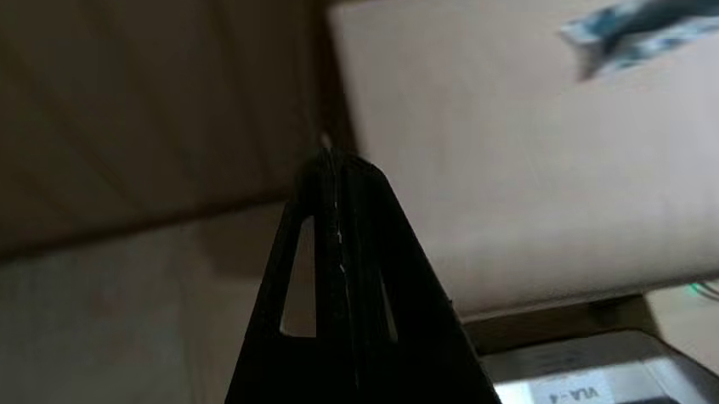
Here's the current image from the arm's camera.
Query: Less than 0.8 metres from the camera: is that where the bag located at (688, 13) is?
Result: Yes.
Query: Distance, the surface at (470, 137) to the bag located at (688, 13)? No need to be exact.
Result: It's about 16 centimetres.
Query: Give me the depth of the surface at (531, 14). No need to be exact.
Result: Estimated at 37 centimetres.
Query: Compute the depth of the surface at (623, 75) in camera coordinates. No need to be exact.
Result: It's roughly 36 centimetres from the lens.
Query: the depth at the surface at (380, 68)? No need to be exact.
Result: Around 36 centimetres.
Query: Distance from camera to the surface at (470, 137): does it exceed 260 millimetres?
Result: Yes.
